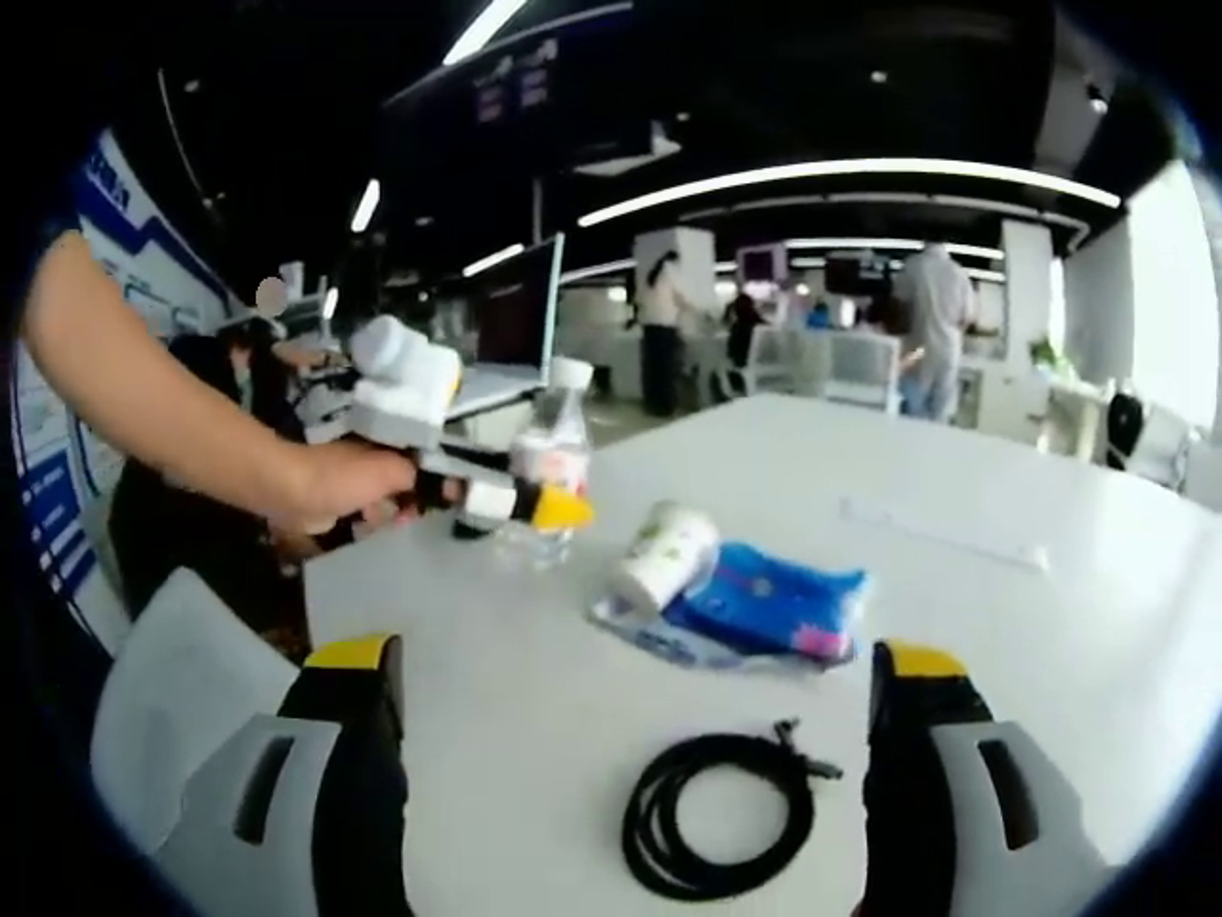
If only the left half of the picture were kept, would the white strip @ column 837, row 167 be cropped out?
yes
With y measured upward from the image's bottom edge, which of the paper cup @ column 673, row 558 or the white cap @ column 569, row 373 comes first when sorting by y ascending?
the paper cup
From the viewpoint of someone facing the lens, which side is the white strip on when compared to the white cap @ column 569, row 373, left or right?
left
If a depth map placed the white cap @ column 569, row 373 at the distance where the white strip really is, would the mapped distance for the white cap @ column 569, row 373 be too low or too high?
too high
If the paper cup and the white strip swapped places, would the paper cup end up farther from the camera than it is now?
yes
